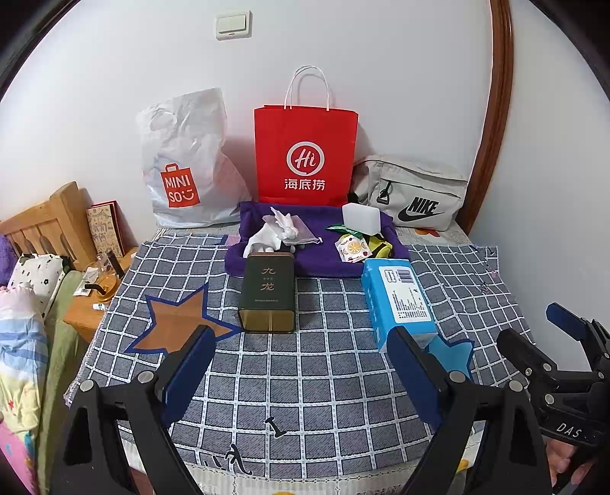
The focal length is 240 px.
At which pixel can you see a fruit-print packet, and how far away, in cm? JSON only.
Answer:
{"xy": [353, 248], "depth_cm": 46.9}

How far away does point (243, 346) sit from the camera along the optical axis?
1.074ft

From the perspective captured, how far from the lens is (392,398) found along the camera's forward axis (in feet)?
0.89

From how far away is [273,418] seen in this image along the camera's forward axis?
0.25 metres

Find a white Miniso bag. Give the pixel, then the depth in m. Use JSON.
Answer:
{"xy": [182, 164], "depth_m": 0.398}

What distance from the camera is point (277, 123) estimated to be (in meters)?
0.44

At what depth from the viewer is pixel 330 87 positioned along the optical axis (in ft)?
1.55

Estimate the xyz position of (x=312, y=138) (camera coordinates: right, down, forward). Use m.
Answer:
(0.024, -0.278, 0.461)

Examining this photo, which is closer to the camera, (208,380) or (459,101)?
(208,380)

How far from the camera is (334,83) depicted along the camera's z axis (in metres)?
0.47

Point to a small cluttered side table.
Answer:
(95, 293)

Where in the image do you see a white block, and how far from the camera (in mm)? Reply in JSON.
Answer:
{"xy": [360, 218], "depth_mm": 448}

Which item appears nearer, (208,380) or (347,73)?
(208,380)

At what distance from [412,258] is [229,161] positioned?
1.537ft

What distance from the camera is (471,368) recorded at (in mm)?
289

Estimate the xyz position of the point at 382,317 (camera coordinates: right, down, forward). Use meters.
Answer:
(0.116, 0.076, 0.315)

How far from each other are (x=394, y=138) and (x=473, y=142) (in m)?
0.32

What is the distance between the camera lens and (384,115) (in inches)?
20.57

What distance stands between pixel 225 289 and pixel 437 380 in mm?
382

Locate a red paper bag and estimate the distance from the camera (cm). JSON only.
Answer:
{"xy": [305, 156], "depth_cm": 49.1}

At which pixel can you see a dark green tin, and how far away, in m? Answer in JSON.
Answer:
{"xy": [267, 293], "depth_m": 0.327}

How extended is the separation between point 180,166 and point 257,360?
1.289 ft
